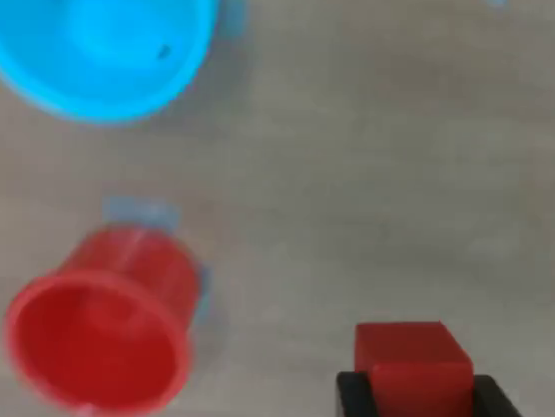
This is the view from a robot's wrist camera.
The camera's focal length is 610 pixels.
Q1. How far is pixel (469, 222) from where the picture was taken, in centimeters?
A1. 34.8 centimeters.

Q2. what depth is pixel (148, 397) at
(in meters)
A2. 0.339 meters.

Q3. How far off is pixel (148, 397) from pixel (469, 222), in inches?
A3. 8.0 inches.

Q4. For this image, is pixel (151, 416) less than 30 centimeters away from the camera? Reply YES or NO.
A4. NO.

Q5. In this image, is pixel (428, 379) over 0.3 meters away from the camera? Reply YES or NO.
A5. NO.

